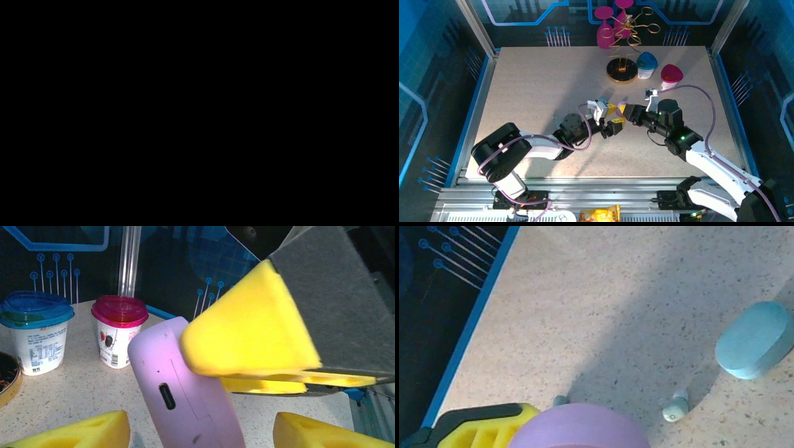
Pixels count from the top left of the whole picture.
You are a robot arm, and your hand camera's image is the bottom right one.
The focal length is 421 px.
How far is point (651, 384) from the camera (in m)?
0.38
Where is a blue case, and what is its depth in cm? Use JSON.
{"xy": [757, 339], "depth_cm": 29.3}
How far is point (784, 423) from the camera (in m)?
0.28
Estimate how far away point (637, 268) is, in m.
0.47
